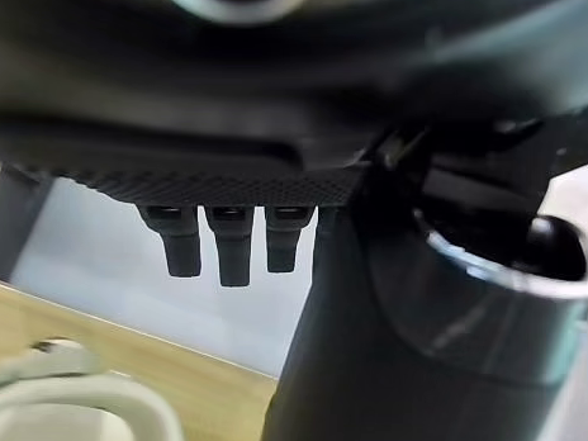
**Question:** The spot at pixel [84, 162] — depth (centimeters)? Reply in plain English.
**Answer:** The camera is 6.4 centimetres from the spot at pixel [84, 162].

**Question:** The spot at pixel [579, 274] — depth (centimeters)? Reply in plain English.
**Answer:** The camera is 5.8 centimetres from the spot at pixel [579, 274].

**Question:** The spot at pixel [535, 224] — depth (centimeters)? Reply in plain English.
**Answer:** The camera is 6.5 centimetres from the spot at pixel [535, 224].

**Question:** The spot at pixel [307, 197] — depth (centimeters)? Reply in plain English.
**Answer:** The camera is 8.8 centimetres from the spot at pixel [307, 197].

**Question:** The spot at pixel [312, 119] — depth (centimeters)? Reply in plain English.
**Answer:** The camera is 5.7 centimetres from the spot at pixel [312, 119].

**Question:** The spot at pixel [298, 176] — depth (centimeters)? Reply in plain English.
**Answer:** The camera is 7.5 centimetres from the spot at pixel [298, 176].

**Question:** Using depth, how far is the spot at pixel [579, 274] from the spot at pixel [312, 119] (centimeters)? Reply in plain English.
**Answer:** ~4.5 centimetres

